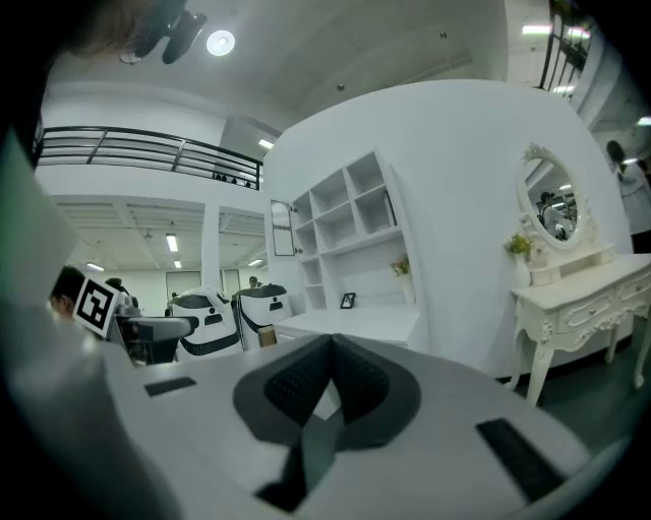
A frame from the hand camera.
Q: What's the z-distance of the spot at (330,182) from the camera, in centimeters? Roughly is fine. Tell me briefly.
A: Seen from the camera, the spot at (330,182) lies at a depth of 133 cm.
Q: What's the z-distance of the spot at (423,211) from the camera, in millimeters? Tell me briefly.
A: The spot at (423,211) appears at a camera distance of 978 mm.
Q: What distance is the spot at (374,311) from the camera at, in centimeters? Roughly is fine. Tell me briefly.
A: From the viewpoint of this photo, the spot at (374,311) is 105 cm away.
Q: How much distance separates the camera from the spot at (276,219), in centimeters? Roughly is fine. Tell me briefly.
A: From the lens, the spot at (276,219) is about 139 cm away.
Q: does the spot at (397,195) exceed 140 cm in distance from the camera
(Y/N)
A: N
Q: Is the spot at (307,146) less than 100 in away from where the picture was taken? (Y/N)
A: Y
